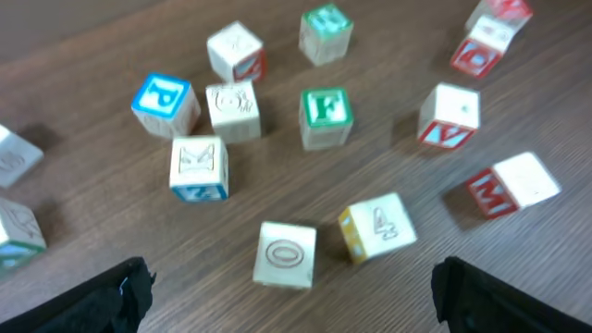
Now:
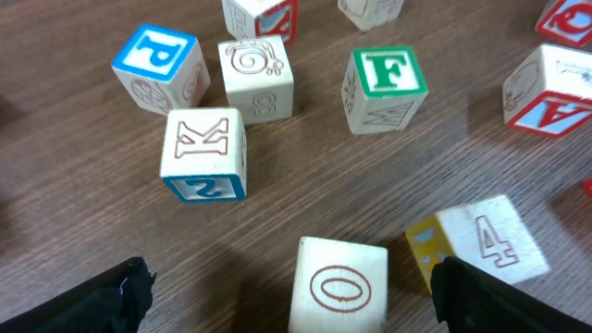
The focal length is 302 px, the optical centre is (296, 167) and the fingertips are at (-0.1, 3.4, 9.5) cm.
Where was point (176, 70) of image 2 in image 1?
[176, 110]
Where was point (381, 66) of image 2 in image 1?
[321, 103]
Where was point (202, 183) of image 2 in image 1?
[197, 189]
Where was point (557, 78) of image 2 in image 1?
[443, 110]
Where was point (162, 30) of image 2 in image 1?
[165, 77]
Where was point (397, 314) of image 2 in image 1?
[329, 273]
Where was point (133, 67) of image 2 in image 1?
[146, 108]
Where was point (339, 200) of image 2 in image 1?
[294, 198]
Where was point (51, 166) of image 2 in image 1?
[87, 178]
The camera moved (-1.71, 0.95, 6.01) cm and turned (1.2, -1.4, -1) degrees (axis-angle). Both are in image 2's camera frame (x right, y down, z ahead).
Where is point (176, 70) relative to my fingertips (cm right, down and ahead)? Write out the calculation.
Same point in image 1: (176, 110)
Lens distortion: small
Without the rotation = (176, 110) rotated by (-1.2, 1.4, 1) degrees = (186, 115)
Shift in y = 115 - 70 = 45 px
Pixels from centre = 115 - 167 = -52 px
Depth = (focal length · move down - pixels from centre · move ahead) / shift = (302 · 0.95 - (-52) · 6.01) / 45 = (286.9 - (-312.52)) / 45 = 599.42 / 45 = 13.3 cm
Right of the camera = (x - centre x) · depth / focal length = (176 - 296) · 13.3 / 302 = -5.3 cm
Down from the camera = (y - centre y) · depth / focal length = (70 - 167) · 13.3 / 302 = -4.3 cm
Offset = (right, down, depth) - fingertips = (-5.3, -4.3, 13.3) - (-0.1, 3.4, 9.5) = (-5.2, -7.7, 3.8) cm
Between the fingers? no
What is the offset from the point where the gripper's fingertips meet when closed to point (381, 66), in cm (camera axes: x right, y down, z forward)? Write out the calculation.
Same point in image 1: (321, 103)
Lens distortion: small
Without the rotation = (321, 103) rotated by (-1.2, 1.4, 1) degrees = (329, 110)
Shift in x = 329 - 381 = -52 px
Pixels from centre = 329 - 296 = 33 px
Depth = (focal length · move right - pixels from centre · move ahead) / shift = (302 · (-1.71) - 33 · 6.01) / (-52) = (-516.42 - 198.33) / (-52) = -714.75 / (-52) = 13.7 cm
Right of the camera = (x - centre x) · depth / focal length = (381 - 296) · 13.7 / 302 = 3.9 cm
Down from the camera = (y - centre y) · depth / focal length = (66 - 167) · 13.7 / 302 = -4.6 cm
Offset = (right, down, depth) - fingertips = (3.9, -4.6, 13.7) - (-0.1, 3.4, 9.5) = (4.0, -8.0, 4.2) cm
Between the fingers? no
